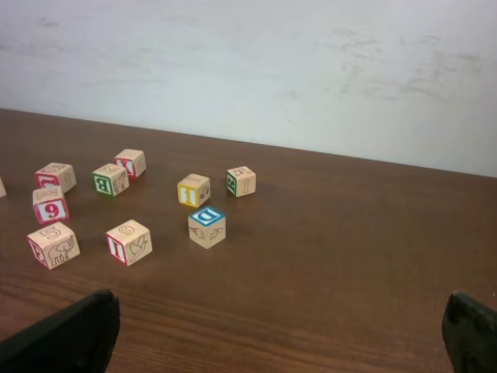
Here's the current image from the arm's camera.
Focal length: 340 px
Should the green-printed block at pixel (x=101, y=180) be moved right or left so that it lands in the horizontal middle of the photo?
right
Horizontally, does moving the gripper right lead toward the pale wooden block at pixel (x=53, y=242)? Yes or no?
no
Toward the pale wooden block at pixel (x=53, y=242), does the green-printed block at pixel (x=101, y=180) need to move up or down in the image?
down
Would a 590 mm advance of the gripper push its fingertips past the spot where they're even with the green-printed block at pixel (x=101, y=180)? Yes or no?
yes
